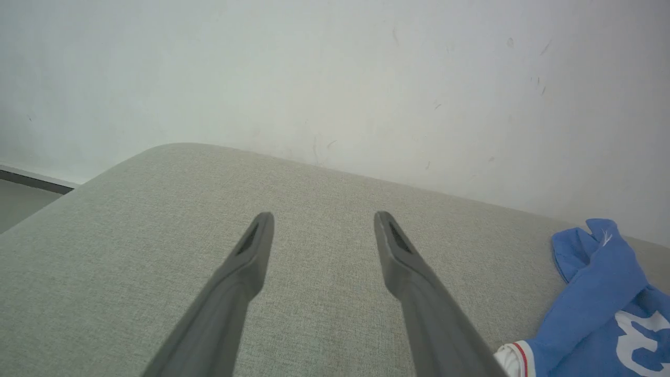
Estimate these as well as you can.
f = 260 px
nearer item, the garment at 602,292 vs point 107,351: point 107,351
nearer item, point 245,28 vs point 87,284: point 87,284
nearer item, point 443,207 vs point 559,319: point 559,319
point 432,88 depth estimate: 0.504 m
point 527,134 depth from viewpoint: 0.520 m
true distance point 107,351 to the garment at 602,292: 0.446 m
